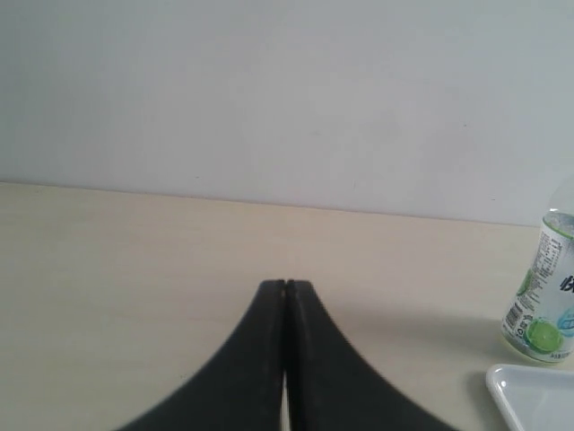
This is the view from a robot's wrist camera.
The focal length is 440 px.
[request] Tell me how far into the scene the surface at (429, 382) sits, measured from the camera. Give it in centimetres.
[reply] About 40.2 cm
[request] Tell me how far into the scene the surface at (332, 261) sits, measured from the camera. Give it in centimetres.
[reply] About 57.5 cm
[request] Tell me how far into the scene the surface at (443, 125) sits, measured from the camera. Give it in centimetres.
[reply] About 67.5 cm
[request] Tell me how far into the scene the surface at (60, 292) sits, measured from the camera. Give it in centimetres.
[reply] About 45.1 cm
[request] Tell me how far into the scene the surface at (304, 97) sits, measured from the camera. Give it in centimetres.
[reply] About 64.6 cm
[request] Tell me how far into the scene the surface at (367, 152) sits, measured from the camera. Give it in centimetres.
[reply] About 69.0 cm
